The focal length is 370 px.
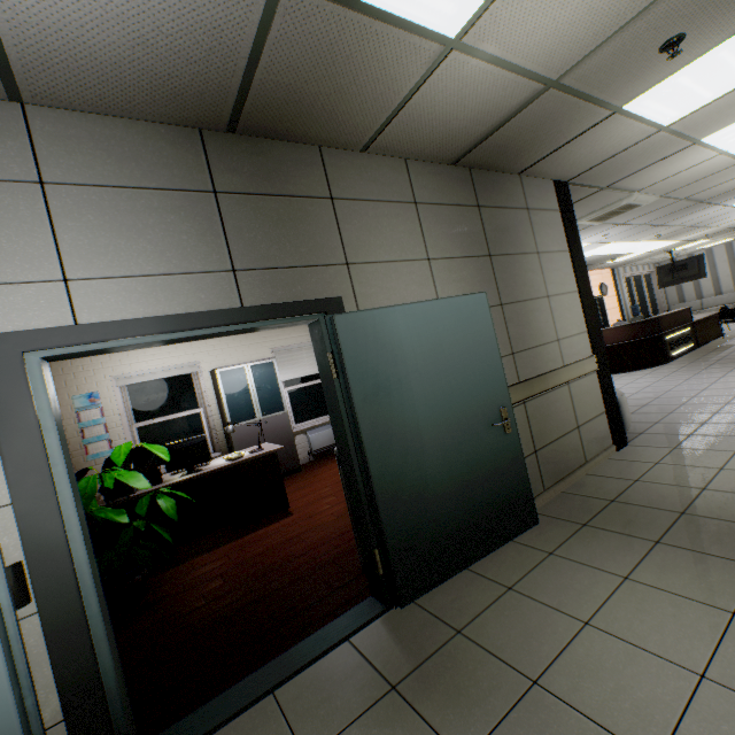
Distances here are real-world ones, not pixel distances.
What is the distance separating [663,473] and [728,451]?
80cm

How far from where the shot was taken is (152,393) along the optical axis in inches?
252

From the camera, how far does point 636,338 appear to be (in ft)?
29.7

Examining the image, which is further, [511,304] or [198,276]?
[511,304]

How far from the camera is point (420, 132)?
277cm

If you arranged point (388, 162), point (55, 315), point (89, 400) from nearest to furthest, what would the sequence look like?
point (55, 315)
point (388, 162)
point (89, 400)

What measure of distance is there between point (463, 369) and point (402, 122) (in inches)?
72.8

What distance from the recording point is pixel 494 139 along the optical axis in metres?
3.11

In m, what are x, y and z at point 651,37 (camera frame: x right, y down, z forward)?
(1.80, -2.09, 2.33)

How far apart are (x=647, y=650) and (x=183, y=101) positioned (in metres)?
3.69

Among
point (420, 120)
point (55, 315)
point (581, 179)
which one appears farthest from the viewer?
point (581, 179)

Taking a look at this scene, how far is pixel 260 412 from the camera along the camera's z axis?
21.8 ft

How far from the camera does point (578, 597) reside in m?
2.25

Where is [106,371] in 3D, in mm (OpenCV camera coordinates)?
(-4232, 65, 5953)

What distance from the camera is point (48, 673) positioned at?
63.4 inches

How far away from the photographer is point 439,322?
286 cm

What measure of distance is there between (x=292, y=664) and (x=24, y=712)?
1257mm

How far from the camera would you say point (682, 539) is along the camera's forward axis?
2.56 m

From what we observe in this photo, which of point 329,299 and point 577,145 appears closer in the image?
point 329,299

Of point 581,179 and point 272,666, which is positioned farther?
point 581,179

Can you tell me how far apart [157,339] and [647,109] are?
4314 millimetres

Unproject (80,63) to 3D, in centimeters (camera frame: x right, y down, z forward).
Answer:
(-129, -136, 165)

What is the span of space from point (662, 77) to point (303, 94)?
2.75 metres
